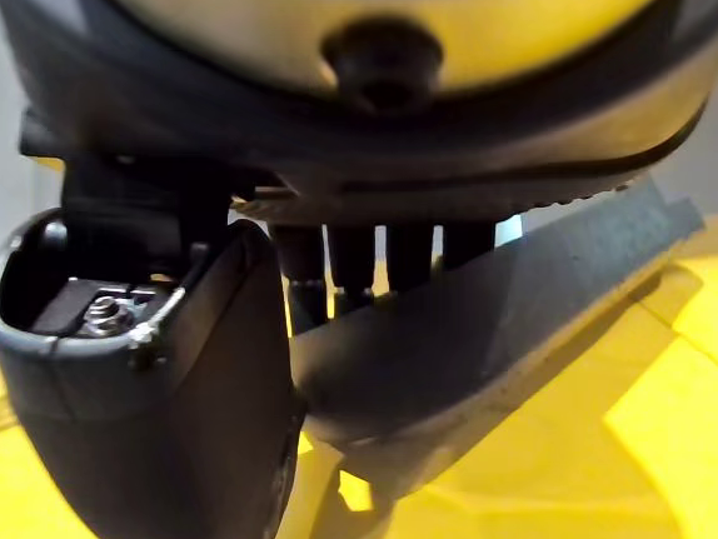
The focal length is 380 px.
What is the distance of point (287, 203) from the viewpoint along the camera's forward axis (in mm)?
67

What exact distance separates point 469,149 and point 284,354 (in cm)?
5.9

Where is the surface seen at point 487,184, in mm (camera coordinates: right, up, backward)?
(21, 14, -62)

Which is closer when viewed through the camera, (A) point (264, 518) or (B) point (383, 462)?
(A) point (264, 518)

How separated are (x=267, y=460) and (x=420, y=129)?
62mm

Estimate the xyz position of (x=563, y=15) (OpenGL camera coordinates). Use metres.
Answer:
(0.021, 0.026, -0.040)

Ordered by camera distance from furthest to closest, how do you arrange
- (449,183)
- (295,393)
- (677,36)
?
(295,393) → (449,183) → (677,36)

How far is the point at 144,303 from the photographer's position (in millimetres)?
54

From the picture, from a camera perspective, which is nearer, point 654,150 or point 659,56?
point 659,56

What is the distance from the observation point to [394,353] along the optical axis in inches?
4.08

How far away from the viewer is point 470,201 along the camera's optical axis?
6.8 cm

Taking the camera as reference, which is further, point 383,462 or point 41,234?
point 383,462

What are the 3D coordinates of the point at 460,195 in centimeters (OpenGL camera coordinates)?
(1.8, 1.3, -6.6)

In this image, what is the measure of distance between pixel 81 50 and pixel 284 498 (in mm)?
86

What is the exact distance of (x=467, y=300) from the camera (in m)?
0.112

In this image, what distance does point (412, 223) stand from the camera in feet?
0.257

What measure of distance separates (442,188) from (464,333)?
0.188 feet

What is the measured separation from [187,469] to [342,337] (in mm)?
62

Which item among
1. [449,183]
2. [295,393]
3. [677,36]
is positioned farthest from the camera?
[295,393]

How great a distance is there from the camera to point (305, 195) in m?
0.062

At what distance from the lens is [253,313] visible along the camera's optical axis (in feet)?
0.216

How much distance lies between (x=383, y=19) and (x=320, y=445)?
0.119 metres

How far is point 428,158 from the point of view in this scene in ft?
0.180
